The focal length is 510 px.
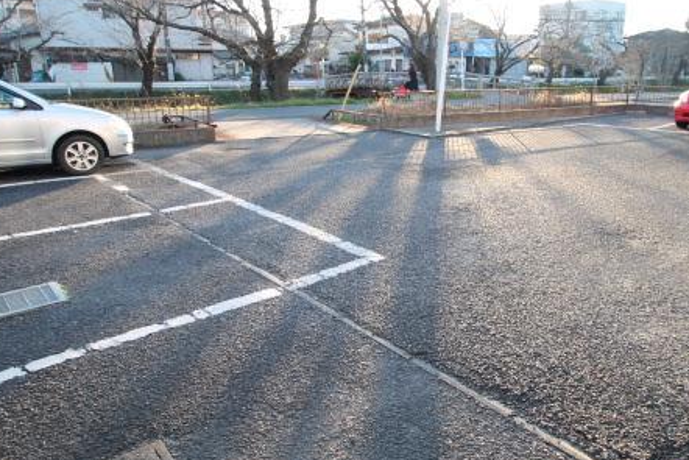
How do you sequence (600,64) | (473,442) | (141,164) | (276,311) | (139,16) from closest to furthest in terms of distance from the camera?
(473,442), (276,311), (141,164), (139,16), (600,64)

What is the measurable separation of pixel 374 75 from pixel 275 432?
36105mm

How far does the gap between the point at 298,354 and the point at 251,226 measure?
2601 mm

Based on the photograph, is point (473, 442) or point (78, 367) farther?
point (78, 367)

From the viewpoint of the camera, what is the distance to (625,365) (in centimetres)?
275

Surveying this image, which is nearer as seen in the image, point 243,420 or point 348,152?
point 243,420

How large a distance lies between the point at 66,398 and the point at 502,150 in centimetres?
900

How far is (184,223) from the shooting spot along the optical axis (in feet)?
18.3

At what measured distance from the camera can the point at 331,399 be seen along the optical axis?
261 centimetres

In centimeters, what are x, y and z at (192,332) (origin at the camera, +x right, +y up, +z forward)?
(-94, -64, 333)

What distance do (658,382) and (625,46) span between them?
45.7 metres

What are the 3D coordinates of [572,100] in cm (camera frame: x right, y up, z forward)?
(788, 446, 1668)

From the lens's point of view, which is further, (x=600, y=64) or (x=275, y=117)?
(x=600, y=64)

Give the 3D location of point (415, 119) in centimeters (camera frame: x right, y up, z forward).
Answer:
(202, 312, 1400)

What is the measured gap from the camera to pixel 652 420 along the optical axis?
7.64 ft

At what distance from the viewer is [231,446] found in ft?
7.69

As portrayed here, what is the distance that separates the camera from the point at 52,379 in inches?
115

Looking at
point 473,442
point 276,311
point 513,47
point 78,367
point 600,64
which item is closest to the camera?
point 473,442

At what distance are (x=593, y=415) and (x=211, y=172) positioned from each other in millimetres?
7021

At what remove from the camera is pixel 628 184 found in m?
6.98

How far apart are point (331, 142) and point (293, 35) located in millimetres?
20649

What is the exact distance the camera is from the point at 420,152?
9.98 m

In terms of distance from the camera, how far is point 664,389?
99.9 inches
